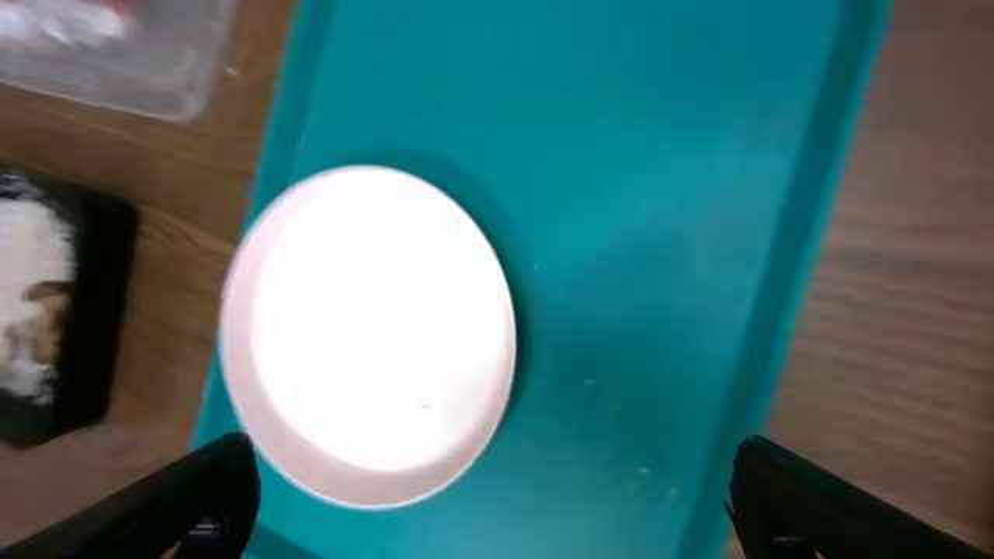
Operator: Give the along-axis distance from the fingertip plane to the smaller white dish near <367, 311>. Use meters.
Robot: 0.189
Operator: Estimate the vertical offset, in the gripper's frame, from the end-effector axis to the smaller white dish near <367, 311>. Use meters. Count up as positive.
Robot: -0.070
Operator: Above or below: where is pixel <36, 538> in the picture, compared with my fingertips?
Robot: below
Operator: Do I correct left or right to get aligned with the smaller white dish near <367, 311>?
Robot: left
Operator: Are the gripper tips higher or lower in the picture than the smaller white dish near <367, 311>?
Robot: lower
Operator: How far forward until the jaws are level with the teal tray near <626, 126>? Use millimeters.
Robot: 190
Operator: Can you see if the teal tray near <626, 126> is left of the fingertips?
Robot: no
